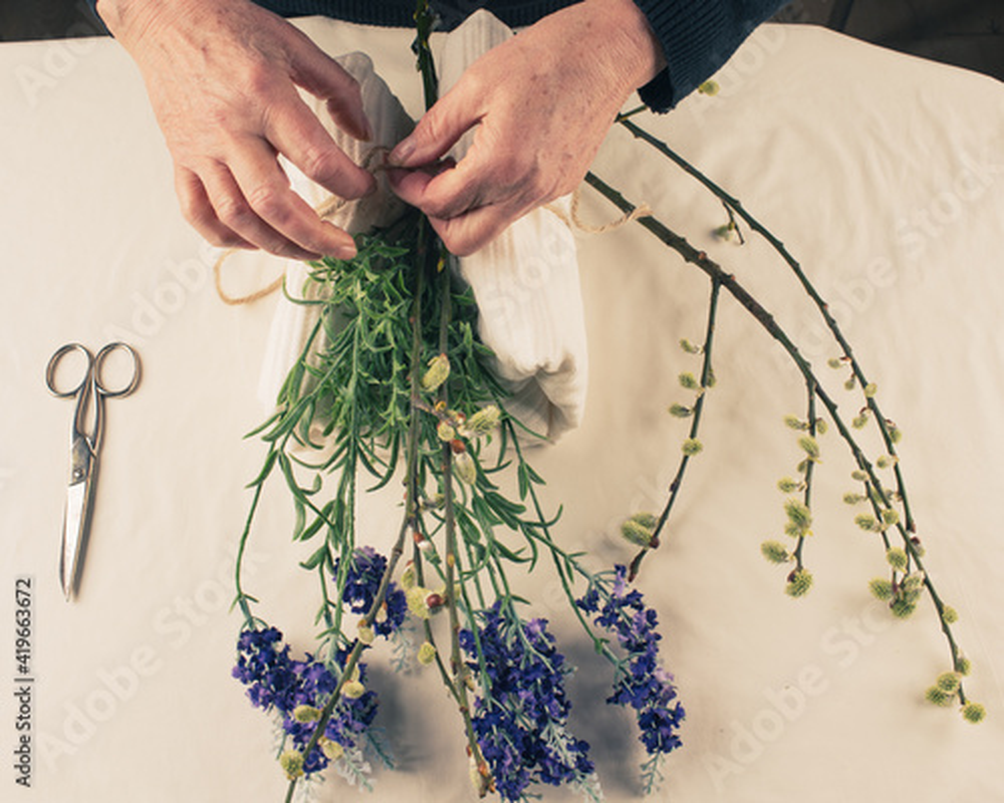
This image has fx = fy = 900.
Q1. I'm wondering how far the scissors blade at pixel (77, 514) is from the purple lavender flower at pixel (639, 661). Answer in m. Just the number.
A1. 0.386

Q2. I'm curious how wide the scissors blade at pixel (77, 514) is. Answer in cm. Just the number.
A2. 1.6

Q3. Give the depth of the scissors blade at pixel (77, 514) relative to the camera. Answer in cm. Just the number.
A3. 61.1

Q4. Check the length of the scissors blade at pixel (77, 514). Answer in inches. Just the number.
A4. 4.4

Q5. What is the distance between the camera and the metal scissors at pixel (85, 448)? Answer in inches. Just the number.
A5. 24.4

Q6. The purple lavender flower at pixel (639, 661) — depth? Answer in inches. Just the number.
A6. 20.1

